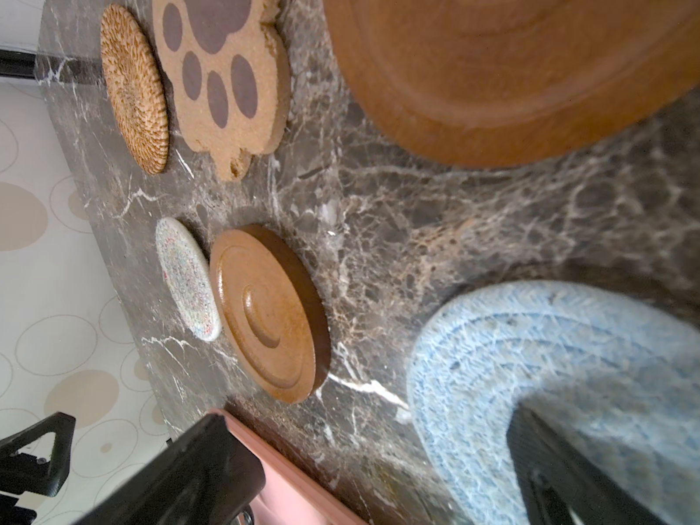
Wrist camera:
> Sideways distance, fingertips to the bare brown wooden coaster at column 265, row 292? Use m. Just the number. Positive means left.
+0.06
> How far must the end effector travel sideways and vertically to aim directly at the grey-blue coaster at column 665, row 411? Use m. Just the number. Use signs: + is left and up.
(-0.07, +0.03)
> Is the bare brown wooden coaster at column 265, row 292 still farther away than 0.18 m along the line the tool tip is pointing?
No
